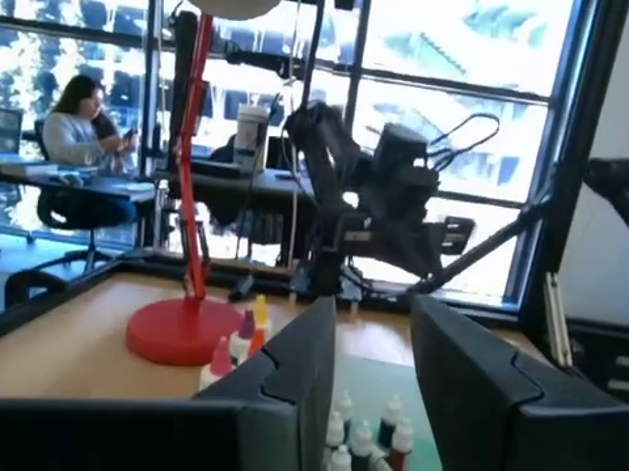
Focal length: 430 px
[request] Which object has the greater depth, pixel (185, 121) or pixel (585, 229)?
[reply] pixel (585, 229)
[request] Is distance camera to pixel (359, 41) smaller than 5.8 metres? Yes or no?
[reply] Yes.
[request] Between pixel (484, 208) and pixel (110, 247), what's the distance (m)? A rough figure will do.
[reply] 2.7
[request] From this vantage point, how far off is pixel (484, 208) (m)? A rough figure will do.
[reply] 3.1
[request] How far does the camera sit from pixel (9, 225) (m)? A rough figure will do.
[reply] 3.4
